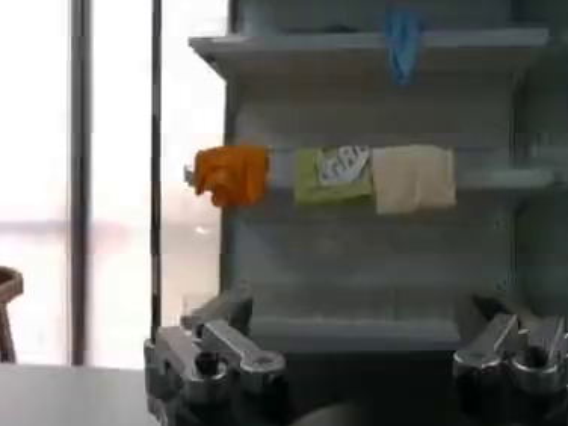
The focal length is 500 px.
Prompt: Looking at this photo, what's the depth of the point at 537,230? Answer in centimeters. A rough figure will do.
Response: Approximately 125 cm.

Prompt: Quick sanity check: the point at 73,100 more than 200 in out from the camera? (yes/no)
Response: no

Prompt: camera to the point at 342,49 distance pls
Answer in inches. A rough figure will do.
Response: 48 in, roughly.

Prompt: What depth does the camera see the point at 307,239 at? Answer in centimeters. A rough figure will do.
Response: 161 cm.

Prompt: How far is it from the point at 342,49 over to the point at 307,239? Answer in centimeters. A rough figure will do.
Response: My estimate is 63 cm.

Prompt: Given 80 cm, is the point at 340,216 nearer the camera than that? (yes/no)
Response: no

